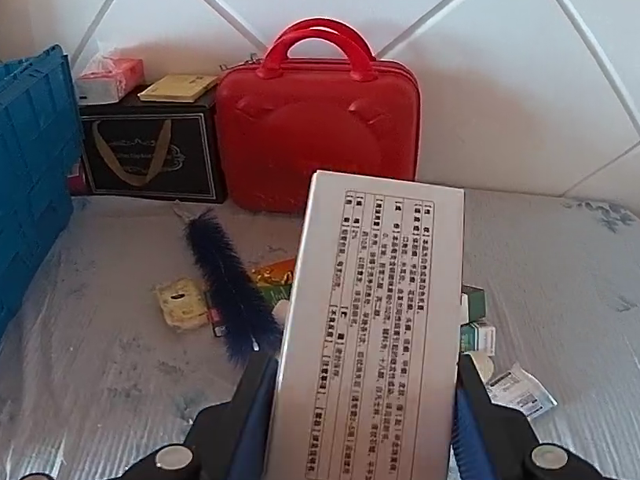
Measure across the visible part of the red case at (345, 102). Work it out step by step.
Actual size ≈ 30.5 cm
Endpoints: (217, 140), (416, 82)
Size in pixels = √((416 − 217)² + (140 − 82)²) = 207 px
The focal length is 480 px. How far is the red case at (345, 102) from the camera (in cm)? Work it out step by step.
Depth = focal length × actual size ÷ size in pixels = 480 × 30.5 ÷ 207 = 70.7 cm
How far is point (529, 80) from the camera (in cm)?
75.2
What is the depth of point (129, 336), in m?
0.574
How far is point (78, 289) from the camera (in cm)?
63.4
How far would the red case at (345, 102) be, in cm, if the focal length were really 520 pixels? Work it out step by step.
Depth = focal length × actual size ÷ size in pixels = 520 × 30.5 ÷ 207 = 76.6 cm
